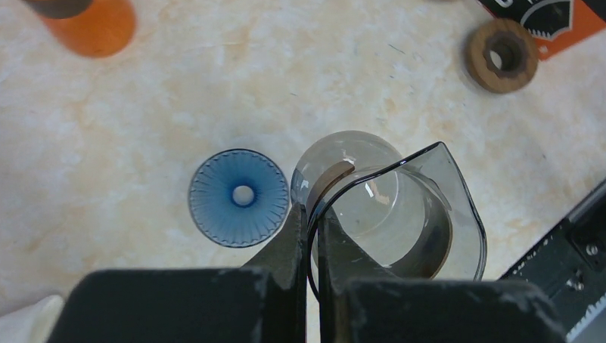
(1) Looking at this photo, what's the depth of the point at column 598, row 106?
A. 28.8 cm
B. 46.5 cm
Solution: B. 46.5 cm
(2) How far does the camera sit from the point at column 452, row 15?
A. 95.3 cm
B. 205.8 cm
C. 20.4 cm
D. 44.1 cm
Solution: D. 44.1 cm
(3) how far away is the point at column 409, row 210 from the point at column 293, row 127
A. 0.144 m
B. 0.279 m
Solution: B. 0.279 m
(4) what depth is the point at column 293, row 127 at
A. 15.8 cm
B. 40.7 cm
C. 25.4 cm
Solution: B. 40.7 cm
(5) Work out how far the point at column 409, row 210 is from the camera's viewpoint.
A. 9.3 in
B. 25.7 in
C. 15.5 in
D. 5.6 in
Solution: D. 5.6 in
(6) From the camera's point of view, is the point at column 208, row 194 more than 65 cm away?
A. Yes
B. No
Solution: B. No
